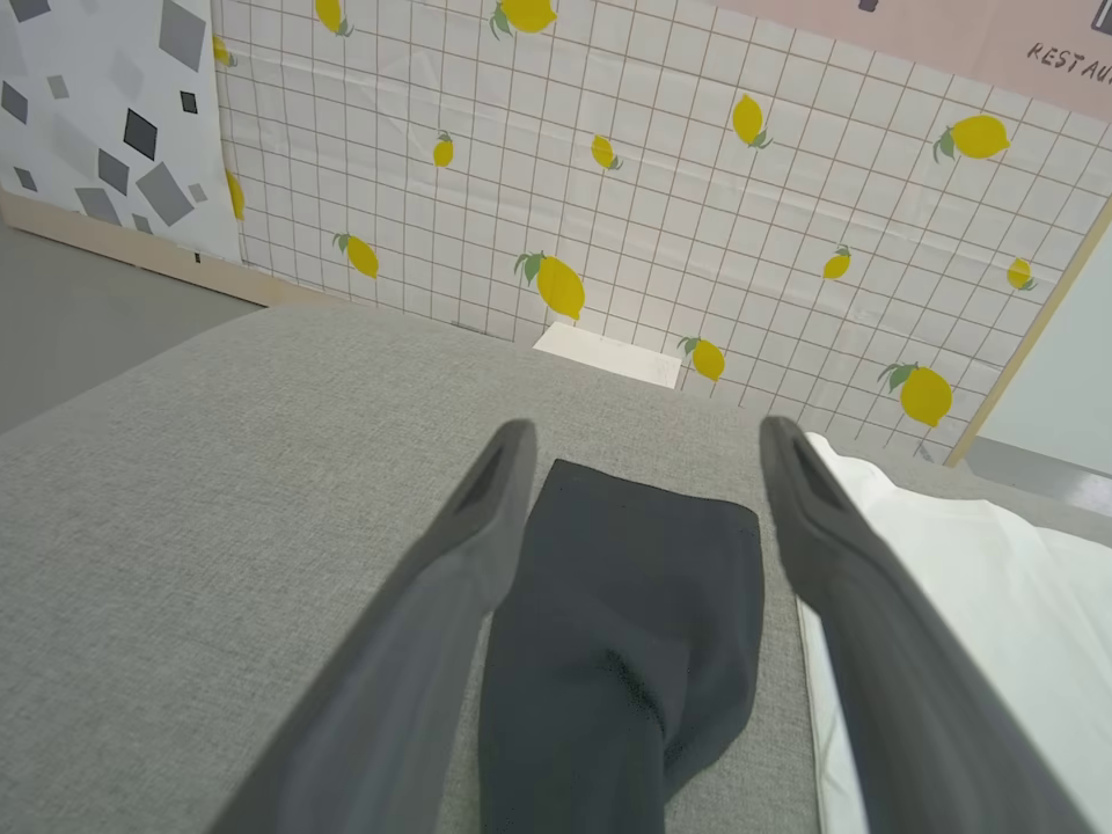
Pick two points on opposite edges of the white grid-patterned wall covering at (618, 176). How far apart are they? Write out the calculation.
Actual size ≈ 117.3 cm
Edge pixels: (234, 64), (1044, 302)
Size in the image = √((1044 − 234)² + (302 − 64)²) = 844 px
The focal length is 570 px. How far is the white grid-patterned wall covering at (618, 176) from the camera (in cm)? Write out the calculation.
Distance = focal length × actual size ÷ size in the image = 570 × 117.3 ÷ 844 = 79.2 cm
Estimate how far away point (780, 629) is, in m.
0.234
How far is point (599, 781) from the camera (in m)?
0.162
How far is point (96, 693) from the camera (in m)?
0.163
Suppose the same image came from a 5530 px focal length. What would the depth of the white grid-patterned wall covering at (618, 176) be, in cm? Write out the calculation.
Distance = focal length × actual size ÷ size in the image = 5530 × 117.3 ÷ 844 = 768.6 cm
